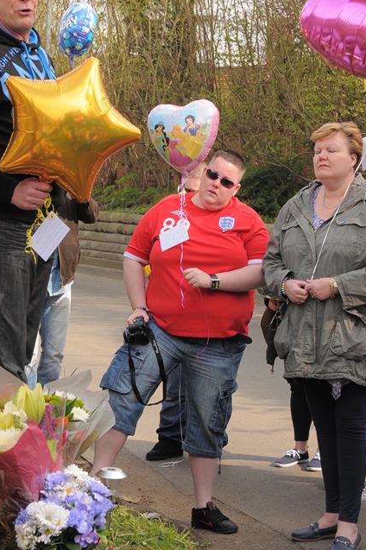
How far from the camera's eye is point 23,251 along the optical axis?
388 cm

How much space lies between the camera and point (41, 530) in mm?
2856

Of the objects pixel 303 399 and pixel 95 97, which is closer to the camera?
pixel 95 97

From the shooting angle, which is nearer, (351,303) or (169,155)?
(351,303)

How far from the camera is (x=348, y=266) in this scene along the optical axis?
170 inches

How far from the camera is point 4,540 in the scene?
10.4ft

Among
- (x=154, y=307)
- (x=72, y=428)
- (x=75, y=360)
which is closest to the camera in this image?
(x=72, y=428)

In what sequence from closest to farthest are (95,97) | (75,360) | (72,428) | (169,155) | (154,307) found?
(72,428) < (95,97) < (154,307) < (169,155) < (75,360)

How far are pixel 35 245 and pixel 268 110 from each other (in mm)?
10119

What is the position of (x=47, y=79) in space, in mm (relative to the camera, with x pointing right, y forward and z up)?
(-575, 4009, 831)

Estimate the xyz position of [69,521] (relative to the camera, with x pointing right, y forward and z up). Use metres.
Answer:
(-0.34, 2.88, -0.75)

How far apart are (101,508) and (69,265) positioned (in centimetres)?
221

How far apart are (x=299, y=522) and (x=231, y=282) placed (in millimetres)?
1294

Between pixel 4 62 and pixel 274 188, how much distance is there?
10.4 meters

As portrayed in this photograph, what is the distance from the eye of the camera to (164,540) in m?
4.00

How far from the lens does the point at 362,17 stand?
354cm

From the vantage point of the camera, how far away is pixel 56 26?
1897cm

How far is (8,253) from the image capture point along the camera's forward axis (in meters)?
3.86

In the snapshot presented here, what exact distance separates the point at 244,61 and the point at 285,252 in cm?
1020

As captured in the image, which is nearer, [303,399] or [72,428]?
[72,428]

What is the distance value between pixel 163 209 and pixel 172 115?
3.18 feet

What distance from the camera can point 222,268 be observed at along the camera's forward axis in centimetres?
453

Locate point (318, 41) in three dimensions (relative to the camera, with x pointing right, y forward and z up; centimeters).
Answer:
(54, 373, 93)
